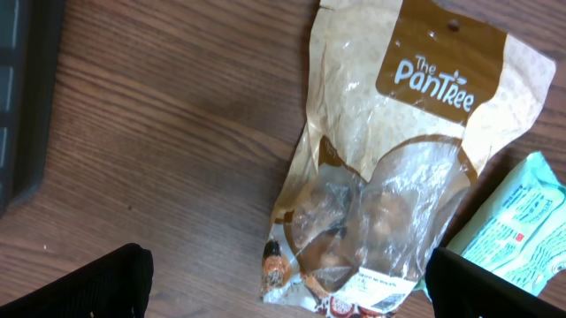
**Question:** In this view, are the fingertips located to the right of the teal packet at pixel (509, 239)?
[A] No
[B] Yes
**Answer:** A

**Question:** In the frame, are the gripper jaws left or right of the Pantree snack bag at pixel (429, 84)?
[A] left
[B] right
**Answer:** A

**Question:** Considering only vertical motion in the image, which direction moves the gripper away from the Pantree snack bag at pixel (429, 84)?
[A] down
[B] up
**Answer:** A

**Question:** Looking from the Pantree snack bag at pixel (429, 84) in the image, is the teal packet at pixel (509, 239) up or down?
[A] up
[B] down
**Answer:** B

